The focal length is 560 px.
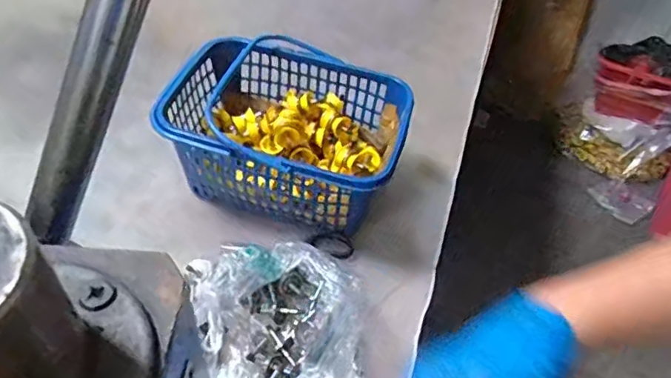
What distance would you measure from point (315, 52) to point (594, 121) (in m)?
1.184

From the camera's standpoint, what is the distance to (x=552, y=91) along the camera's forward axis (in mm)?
1555

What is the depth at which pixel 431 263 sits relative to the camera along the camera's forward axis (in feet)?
1.936

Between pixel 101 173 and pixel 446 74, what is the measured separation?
486mm

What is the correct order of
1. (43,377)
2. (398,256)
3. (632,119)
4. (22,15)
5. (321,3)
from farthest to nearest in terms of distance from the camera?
1. (632,119)
2. (321,3)
3. (22,15)
4. (398,256)
5. (43,377)

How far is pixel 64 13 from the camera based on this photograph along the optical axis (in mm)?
795

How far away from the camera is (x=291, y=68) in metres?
0.634

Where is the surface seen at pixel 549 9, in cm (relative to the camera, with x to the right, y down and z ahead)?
(54.1, -45.5, 141.3)

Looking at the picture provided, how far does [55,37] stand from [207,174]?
1.271 feet

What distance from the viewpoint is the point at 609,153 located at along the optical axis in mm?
1539

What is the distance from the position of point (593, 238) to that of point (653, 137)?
0.315 meters

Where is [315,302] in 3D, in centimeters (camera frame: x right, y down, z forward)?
(-1.8, 10.3, 51.1)

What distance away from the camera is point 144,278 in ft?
0.443

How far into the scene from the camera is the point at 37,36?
769mm

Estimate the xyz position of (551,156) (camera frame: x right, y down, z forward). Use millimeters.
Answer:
(611, -93, 1579)

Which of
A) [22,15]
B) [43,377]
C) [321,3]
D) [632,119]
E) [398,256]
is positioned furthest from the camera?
[632,119]

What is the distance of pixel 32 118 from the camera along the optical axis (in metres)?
0.682

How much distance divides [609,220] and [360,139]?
1.049 m

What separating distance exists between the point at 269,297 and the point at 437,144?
12.19 inches

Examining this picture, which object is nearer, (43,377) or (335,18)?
(43,377)

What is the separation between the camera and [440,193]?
2.180ft

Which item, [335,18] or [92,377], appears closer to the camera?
[92,377]
